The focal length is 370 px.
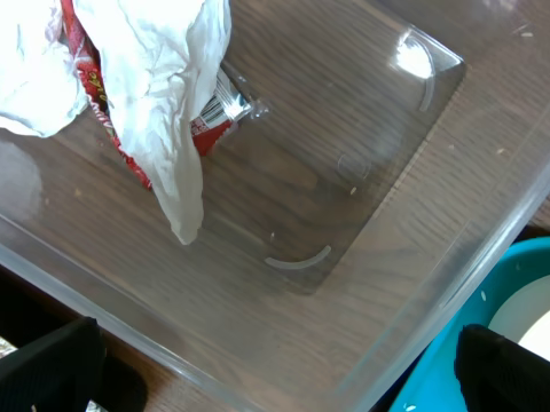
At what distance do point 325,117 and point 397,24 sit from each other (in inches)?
2.36

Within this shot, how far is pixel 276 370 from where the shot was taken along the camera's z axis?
9.06 inches

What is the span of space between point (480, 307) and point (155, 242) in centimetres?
19.0

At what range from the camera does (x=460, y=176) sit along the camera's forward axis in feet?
0.667

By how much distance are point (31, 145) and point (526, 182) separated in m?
0.283

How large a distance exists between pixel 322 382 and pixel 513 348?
17.3 centimetres

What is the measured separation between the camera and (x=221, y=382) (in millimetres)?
235

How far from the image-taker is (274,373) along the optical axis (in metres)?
0.231

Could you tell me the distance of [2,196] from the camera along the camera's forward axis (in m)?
0.226

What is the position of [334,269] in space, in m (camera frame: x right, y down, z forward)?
(0.035, 0.037, 0.217)

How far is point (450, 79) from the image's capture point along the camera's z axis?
0.642 ft

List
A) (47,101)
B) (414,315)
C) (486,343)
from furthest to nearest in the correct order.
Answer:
(414,315) > (47,101) > (486,343)

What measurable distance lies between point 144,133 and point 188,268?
3.65 inches

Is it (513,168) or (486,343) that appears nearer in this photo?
(486,343)

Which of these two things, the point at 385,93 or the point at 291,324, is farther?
the point at 291,324

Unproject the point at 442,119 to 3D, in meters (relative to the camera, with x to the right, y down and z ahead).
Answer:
(0.091, -0.047, 0.199)

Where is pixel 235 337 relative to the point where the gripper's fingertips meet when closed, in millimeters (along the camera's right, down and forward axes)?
(-25, 47, 134)

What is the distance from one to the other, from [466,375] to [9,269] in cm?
25.7

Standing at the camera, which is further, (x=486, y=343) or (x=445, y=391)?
(x=445, y=391)

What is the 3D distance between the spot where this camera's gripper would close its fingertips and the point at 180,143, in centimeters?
10.2

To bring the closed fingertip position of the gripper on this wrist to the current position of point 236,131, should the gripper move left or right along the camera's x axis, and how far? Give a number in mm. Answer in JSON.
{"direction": "left", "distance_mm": 22}

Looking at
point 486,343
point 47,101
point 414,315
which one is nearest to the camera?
point 486,343

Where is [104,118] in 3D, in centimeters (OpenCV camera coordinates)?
(-8.1, -4.2, 17.9)

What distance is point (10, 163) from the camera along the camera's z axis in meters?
0.222

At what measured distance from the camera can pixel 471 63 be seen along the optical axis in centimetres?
19.4

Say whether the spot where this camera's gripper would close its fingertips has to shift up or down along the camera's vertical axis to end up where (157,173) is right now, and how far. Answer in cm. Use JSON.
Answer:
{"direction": "up", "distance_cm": 4.8}

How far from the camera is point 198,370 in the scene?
235 mm
